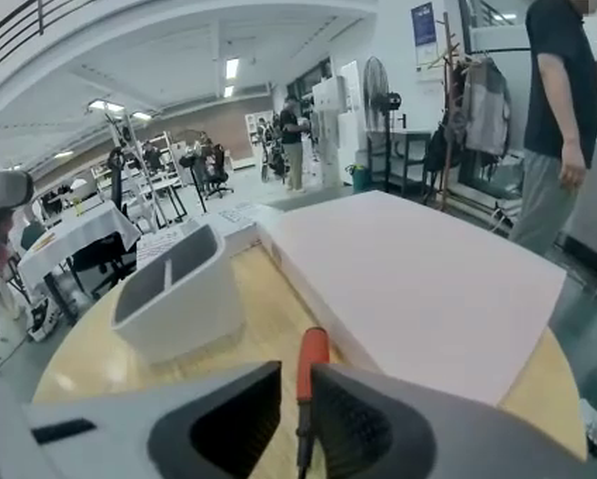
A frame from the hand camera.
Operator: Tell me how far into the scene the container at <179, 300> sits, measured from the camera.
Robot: 15.6 centimetres.
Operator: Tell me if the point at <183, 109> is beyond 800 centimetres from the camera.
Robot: No.
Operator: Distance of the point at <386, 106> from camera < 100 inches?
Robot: Yes.
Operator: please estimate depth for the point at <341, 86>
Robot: 270.5 centimetres.
